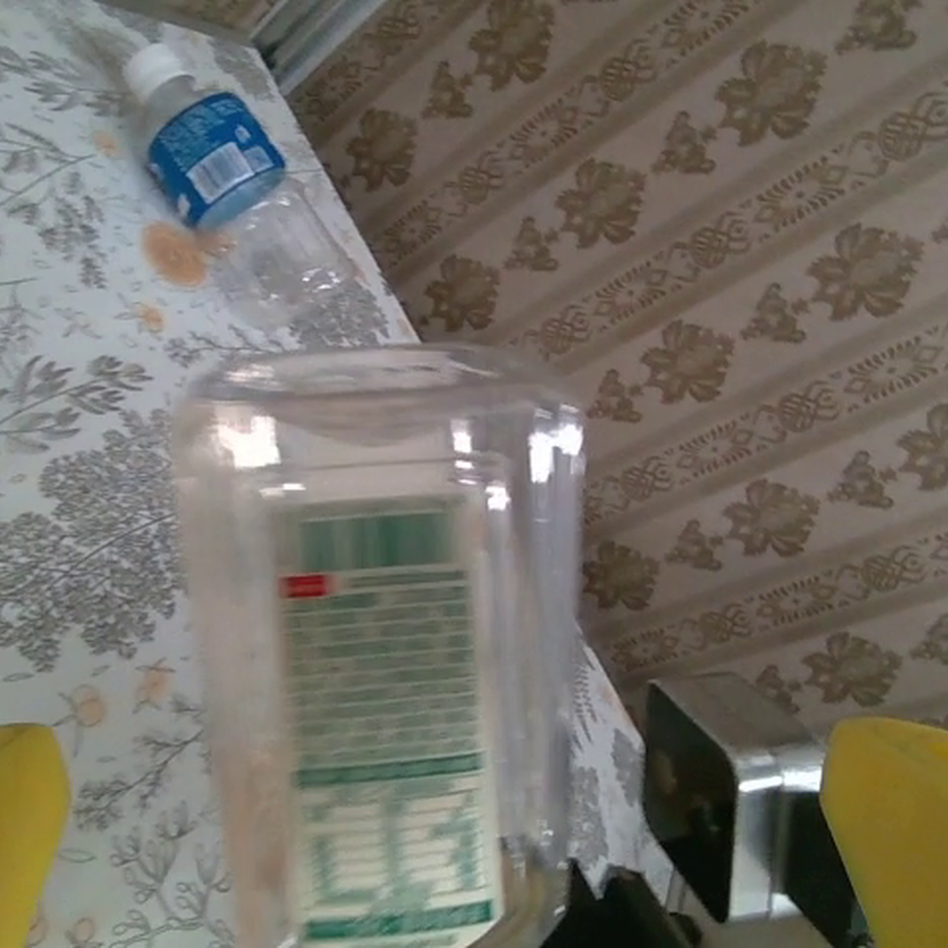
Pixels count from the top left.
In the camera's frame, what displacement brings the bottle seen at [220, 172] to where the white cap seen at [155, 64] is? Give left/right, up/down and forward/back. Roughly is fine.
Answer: Left: 0.04 m, up: 0.06 m, forward: 0.01 m.
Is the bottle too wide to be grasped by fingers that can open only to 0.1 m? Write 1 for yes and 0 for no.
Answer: 0
